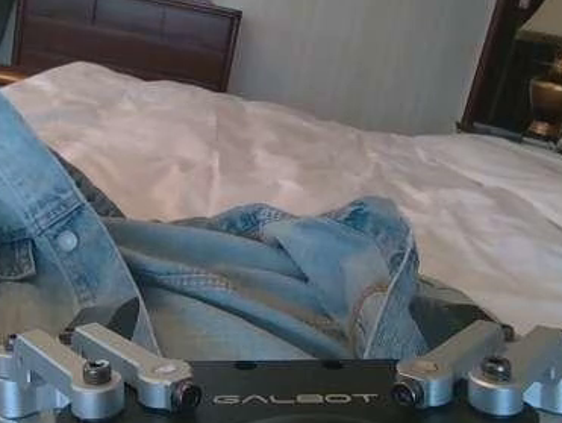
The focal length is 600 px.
(1) which one is more distant the point at (444,143) or the point at (141,37)
Solution: the point at (141,37)
(2) What's the depth to the point at (58,91)?
Solution: 1.22 m
(3) Estimate the real-world distance between the point at (81,0) and the point at (444,143).
Solution: 2.17 m
